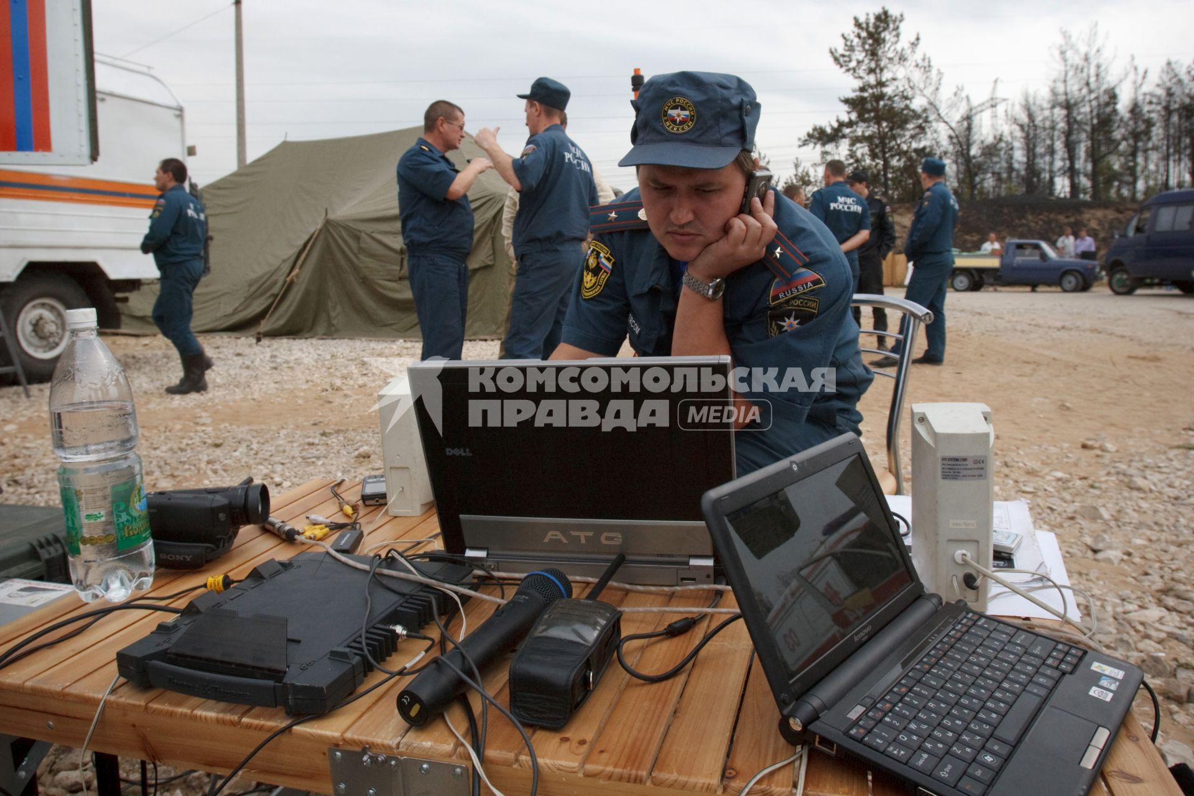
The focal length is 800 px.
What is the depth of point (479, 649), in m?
1.104
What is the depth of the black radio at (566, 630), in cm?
99.7
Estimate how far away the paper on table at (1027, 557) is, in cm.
147.8
